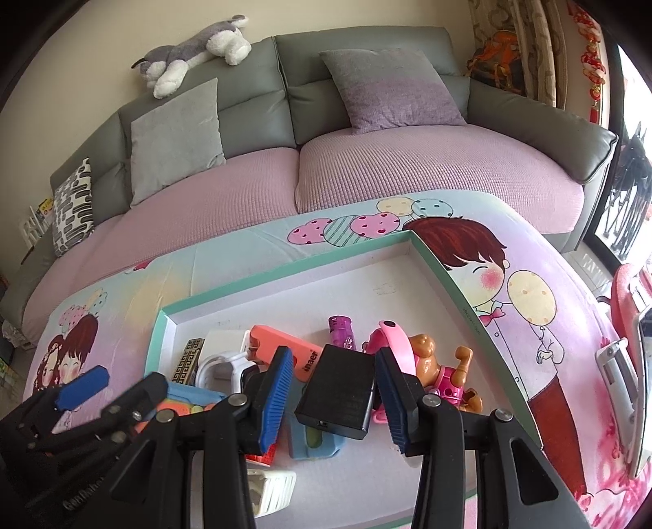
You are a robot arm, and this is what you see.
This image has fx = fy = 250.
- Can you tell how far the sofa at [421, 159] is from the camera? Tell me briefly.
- I'd estimate 43.6 centimeters.
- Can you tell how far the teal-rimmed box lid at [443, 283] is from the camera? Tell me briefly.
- I'd estimate 20.5 centimeters.
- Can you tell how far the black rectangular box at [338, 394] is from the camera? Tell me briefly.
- I'd estimate 13.0 centimeters.
